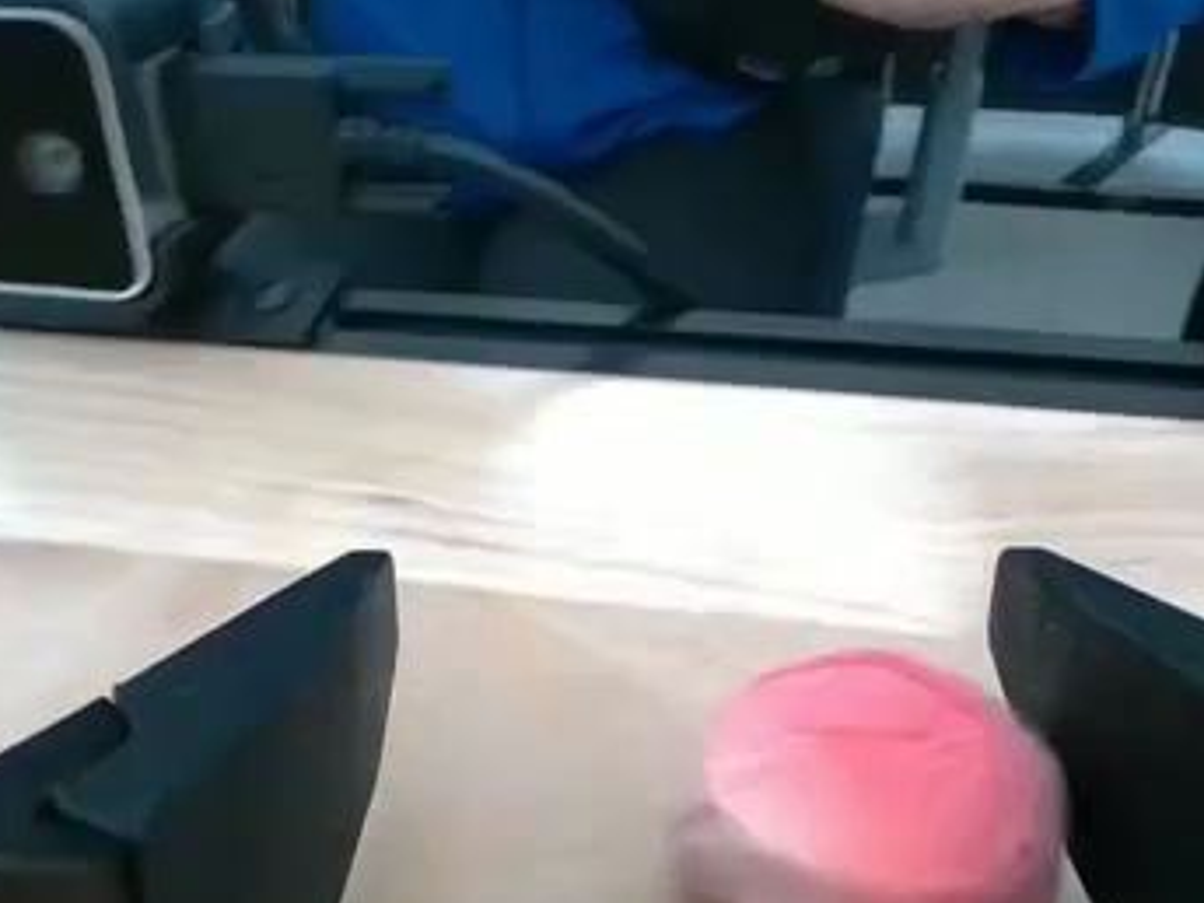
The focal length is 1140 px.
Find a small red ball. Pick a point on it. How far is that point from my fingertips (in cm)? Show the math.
Where the fingertips would meet: at (705, 611), depth ≈ 11.0 cm
Small red ball: at (876, 803), depth ≈ 8.4 cm
Forward = object depth - fingertip depth = 8.4 - 11.0 = -2.6 cm
Right of the fingertips ≈ 1.0 cm
Down from the fingertips ≈ 1.0 cm
Total distance = √(forward² + right² + down²) = √((-2.6)² + 1.0² + 1.0²) = 3.0 cm
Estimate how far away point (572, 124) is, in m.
0.618
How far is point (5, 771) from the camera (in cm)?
6.5
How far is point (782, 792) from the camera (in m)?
0.087
